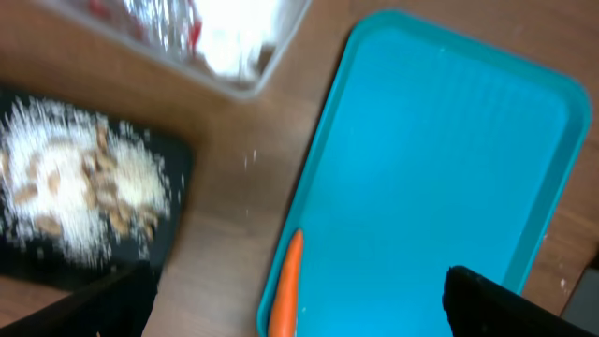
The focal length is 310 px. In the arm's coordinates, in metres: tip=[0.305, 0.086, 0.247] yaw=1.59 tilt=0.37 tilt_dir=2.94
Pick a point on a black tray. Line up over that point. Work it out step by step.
Black tray: pixel (49, 271)
Spot straight below the gripper: (281, 176)
Gap right in the picture ≈ -0.260 m
Gap up in the picture ≈ -0.106 m
Picture right, in the arm's axes = (cos(yaw), sin(yaw)) = (cos(1.59), sin(1.59)) = (-0.019, 1.000)
Picture up, in the arm's axes = (-sin(yaw), cos(yaw)) = (-1.000, -0.019)
Move = gap right * picture right + gap up * picture up = -0.260 * (-0.019, 1.000) + (-0.106) * (-1.000, -0.019) = (0.111, -0.258) m
Target = tip + move = (0.305, 0.086) + (0.111, -0.258) = (0.416, -0.172) m
Distance to move = sqrt(0.111^2 + (-0.258)^2) = 0.281 m
Lined up before moving (within 0.02 m)? 0.281 >= 0.02, so no
